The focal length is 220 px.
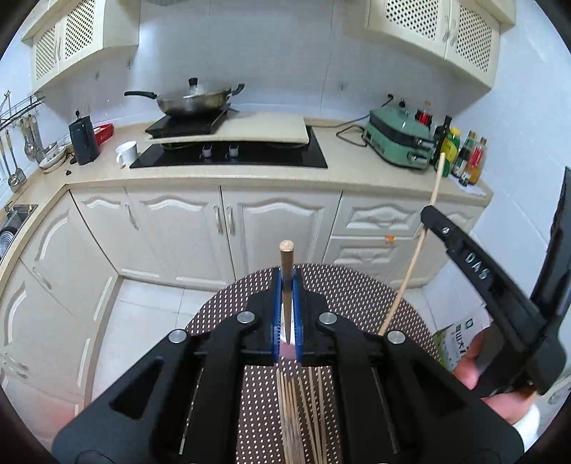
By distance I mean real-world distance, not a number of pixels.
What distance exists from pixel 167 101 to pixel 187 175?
12.58 inches

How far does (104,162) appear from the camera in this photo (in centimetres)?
71.4

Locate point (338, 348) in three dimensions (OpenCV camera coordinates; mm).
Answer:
(17, 41, 61)

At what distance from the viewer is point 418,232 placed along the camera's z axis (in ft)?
2.81

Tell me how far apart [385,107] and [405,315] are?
3.127 ft

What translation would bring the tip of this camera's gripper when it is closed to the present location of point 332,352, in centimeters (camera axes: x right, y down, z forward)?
(1.6, 1.0, -6.7)

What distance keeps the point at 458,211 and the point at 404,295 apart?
0.69 m

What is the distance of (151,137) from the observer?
0.69 metres

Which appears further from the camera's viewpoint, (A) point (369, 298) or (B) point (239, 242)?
(B) point (239, 242)

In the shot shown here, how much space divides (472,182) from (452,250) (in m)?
1.09

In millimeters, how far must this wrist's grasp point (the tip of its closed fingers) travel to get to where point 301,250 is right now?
778

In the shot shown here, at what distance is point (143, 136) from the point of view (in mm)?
898

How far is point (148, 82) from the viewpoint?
843 millimetres

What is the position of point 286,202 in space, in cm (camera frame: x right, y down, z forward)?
(-0.2, -6.1, 73.4)

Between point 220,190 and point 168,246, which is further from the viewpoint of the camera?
point 168,246

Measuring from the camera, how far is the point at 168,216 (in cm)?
76.1

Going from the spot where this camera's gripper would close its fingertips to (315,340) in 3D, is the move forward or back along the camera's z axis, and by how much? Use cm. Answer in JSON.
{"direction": "back", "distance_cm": 6.2}

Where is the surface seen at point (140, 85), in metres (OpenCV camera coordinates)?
(-0.805, -0.747, 0.839)

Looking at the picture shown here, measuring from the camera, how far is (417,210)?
76.9 cm

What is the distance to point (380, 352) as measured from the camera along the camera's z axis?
0.200 feet

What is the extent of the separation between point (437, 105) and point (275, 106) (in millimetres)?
958

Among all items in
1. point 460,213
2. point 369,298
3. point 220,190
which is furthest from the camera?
point 460,213

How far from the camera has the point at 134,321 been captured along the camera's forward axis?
3.079ft

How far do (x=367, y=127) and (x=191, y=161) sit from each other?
2.572 feet

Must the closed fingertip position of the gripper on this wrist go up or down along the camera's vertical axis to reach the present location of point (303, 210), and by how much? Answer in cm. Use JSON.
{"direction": "up", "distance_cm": 7.0}

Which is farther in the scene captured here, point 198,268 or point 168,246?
point 198,268

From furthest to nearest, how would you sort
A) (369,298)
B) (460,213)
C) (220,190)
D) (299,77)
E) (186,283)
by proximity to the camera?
(186,283)
(299,77)
(460,213)
(220,190)
(369,298)
